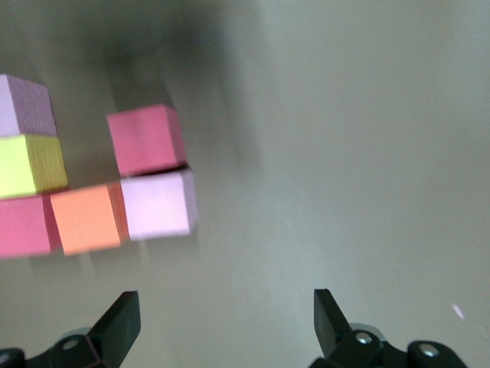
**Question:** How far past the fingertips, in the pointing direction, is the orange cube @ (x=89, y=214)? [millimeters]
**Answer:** 142 millimeters.

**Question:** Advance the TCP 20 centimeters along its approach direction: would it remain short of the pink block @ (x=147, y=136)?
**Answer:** No.

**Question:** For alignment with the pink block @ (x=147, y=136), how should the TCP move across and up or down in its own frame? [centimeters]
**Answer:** Left 8.8 centimeters; up 9.3 centimeters.

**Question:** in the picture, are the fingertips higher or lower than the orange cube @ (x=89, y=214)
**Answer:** Lower.

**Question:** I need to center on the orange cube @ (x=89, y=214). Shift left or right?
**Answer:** Left.

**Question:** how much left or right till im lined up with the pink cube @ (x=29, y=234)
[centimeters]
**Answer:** Left 21.4 centimeters.

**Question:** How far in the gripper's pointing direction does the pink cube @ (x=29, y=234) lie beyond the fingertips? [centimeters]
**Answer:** 14.4 centimeters.

